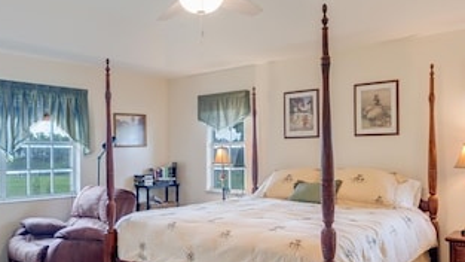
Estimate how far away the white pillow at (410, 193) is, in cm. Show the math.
Edge pixels: (408, 178), (408, 209)
Physical span ≈ 27.5 cm
Span in pixels = 209 - 178 = 31 px
Focal length ≈ 440 px
Distance from the camera = focal length * physical span / span in pixels = 440 * 27.5 / 31 = 390.3 cm
